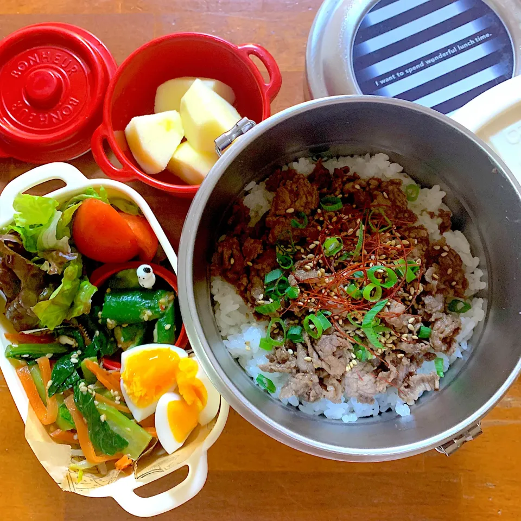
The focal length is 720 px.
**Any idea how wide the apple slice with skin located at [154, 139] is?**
0.029 m.

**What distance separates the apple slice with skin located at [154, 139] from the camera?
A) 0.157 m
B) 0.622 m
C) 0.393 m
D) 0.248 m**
C) 0.393 m

